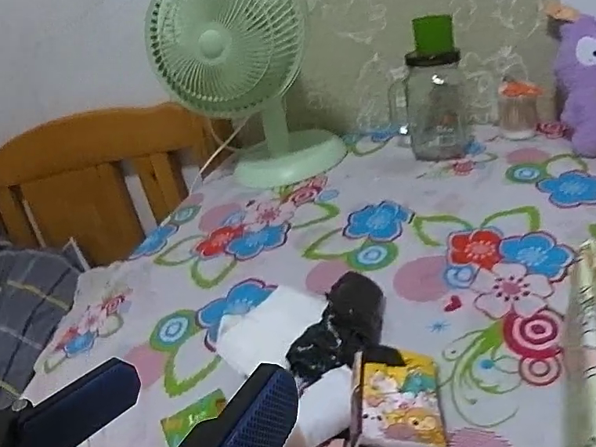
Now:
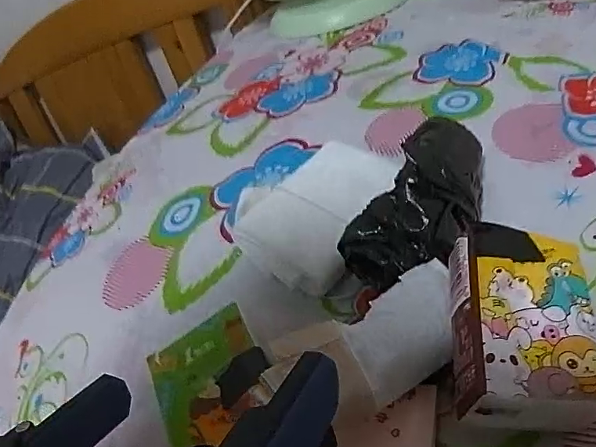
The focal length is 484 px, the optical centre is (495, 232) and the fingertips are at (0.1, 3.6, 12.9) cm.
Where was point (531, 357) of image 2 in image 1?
[391, 417]
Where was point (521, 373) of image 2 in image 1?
[383, 425]
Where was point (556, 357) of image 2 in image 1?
[406, 418]
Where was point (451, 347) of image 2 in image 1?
[350, 415]
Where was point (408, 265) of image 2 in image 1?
[328, 368]
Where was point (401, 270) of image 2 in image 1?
[323, 371]
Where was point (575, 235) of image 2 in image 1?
[438, 351]
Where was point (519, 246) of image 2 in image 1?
[391, 357]
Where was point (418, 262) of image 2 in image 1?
[334, 367]
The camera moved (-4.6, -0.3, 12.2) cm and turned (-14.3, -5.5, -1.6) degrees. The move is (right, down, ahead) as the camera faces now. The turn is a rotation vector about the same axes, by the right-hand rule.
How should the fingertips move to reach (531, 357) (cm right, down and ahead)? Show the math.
In image 1: (391, 417)
Lens distortion: too large to triangulate
Estimated depth ≈ 14.7 cm
Right of the camera = (x - centre x) × depth / focal length = (531 - 495) × 14.7 / 484 = 1.1 cm
Down from the camera = (y - centre y) × depth / focal length = (357 - 232) × 14.7 / 484 = 3.8 cm
Offset = (right, down, depth) - fingertips = (1.1, 3.8, 14.7) - (0.1, 3.6, 12.9) = (1.0, 0.2, 1.8) cm
Between the fingers? no
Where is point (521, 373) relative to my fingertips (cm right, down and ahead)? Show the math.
In image 1: (383, 425)
Lens distortion: too large to triangulate
Estimated depth ≈ 14.1 cm
Right of the camera = (x - centre x) × depth / focal length = (521 - 495) × 14.1 / 484 = 0.8 cm
Down from the camera = (y - centre y) × depth / focal length = (373 - 232) × 14.1 / 484 = 4.1 cm
Offset = (right, down, depth) - fingertips = (0.8, 4.1, 14.1) - (0.1, 3.6, 12.9) = (0.7, 0.5, 1.2) cm
Between the fingers? maybe
